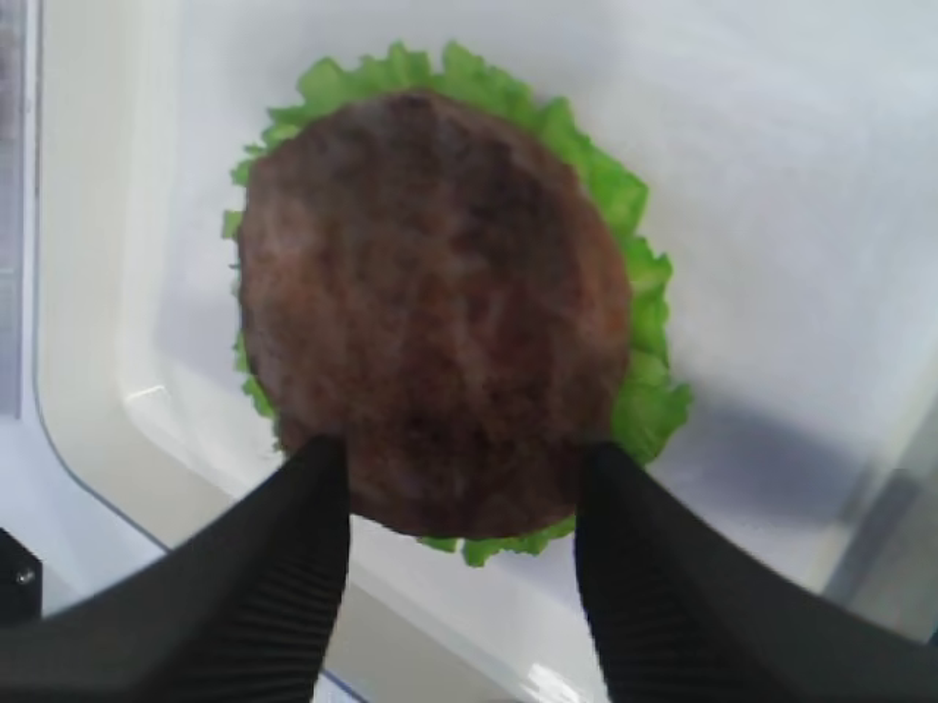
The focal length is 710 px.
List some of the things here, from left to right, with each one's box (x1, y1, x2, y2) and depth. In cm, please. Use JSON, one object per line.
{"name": "white plastic tray", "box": [40, 0, 938, 702], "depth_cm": 13.5}
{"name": "green lettuce leaf", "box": [232, 42, 692, 567], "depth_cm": 14.3}

